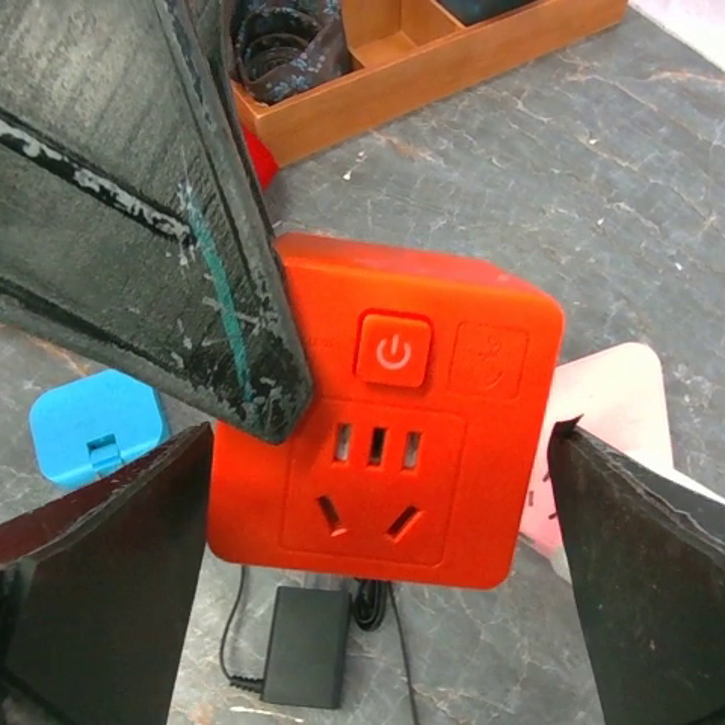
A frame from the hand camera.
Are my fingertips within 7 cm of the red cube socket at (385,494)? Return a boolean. True
